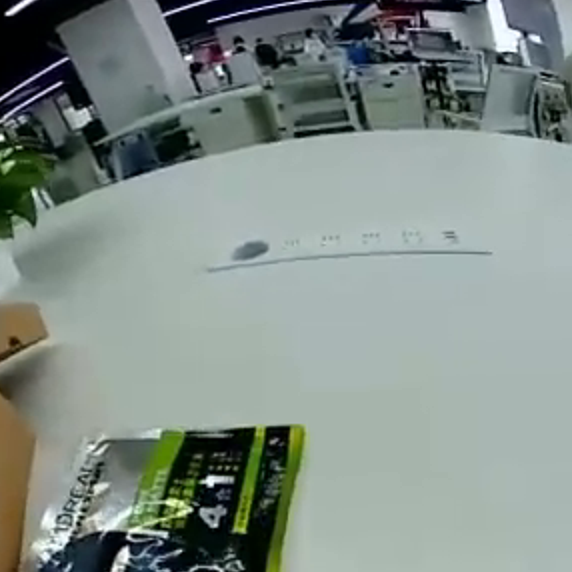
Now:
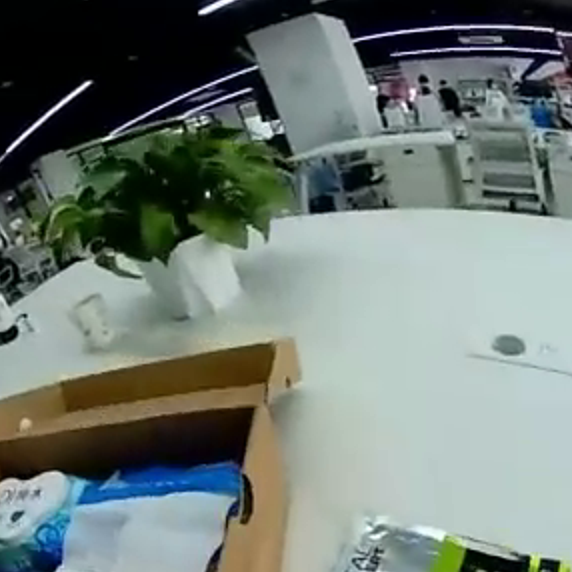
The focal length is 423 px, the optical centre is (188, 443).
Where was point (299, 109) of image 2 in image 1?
[110, 91]
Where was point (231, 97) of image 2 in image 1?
[46, 92]
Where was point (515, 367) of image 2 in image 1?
[255, 267]
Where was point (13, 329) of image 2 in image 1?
out of view
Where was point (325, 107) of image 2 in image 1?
[136, 84]
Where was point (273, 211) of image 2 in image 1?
[35, 196]
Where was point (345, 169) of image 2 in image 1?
[158, 140]
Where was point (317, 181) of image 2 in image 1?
[132, 157]
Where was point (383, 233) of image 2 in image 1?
[158, 189]
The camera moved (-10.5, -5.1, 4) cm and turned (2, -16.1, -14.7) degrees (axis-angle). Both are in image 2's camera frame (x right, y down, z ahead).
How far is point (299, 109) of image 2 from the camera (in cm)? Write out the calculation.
In image 1: (110, 91)
Lens distortion: too large to triangulate
Depth by eye ~ 384.6 cm
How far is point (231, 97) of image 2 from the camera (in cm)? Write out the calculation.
In image 1: (46, 92)
Lens distortion: too large to triangulate
Depth by eye ~ 432.6 cm
